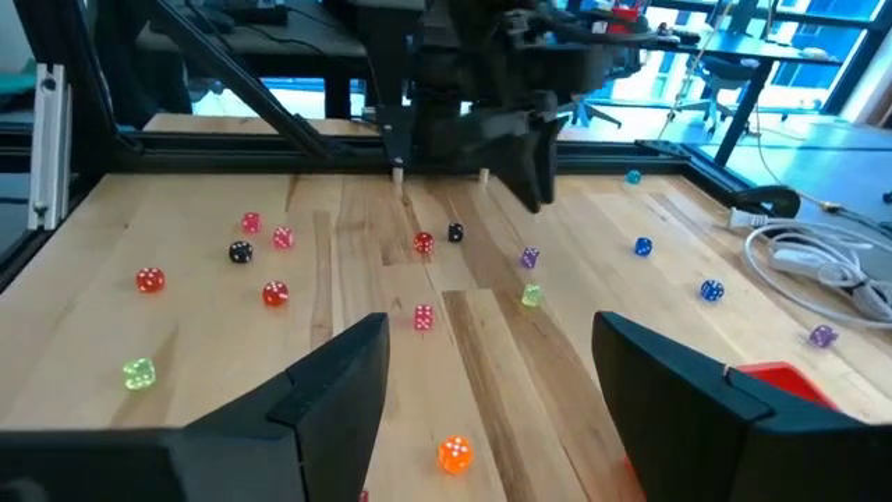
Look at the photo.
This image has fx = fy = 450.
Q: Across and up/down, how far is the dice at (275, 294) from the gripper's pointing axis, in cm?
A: 14.5 cm to the left, then 9.3 cm down
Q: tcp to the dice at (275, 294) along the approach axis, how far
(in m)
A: ~0.206 m
